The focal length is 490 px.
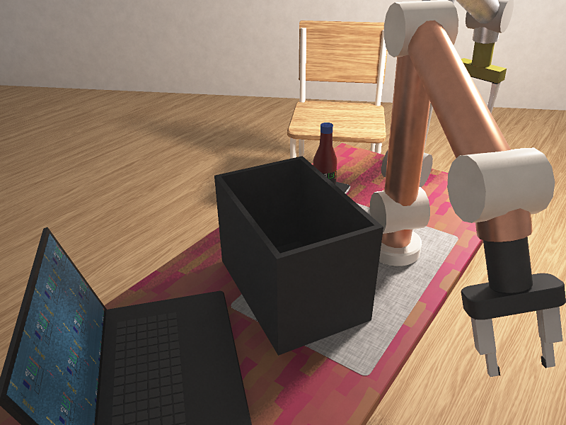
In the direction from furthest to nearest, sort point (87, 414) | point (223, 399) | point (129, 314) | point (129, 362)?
point (129, 314) > point (129, 362) > point (223, 399) > point (87, 414)

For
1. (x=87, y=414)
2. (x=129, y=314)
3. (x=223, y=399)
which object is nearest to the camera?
(x=87, y=414)

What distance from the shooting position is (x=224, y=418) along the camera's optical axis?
2.504ft

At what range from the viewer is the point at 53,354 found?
2.312ft

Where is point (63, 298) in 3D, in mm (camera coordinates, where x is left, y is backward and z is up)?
(359, -800, -140)

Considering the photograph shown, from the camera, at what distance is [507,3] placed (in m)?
1.276

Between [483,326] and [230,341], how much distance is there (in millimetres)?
435

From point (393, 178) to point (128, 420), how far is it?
66.0 cm

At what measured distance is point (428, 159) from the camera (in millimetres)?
1188

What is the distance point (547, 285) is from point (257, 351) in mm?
487

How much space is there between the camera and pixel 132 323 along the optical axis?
932mm

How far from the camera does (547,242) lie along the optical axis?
2.254m

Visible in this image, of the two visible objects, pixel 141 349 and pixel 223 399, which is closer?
pixel 223 399

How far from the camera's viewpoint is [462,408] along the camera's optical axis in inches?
60.27

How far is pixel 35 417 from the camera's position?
0.606 m

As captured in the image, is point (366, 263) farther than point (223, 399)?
Yes

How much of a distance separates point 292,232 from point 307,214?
79 mm

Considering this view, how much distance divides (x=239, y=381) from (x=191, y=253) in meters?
0.392

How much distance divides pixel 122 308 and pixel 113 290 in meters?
1.100

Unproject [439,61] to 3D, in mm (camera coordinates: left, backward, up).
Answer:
(-249, -782, 241)

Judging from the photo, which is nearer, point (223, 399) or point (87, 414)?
point (87, 414)

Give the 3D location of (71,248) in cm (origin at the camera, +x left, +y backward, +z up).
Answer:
(96.3, -223.6, -16.3)

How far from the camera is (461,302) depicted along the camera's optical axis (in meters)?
1.925
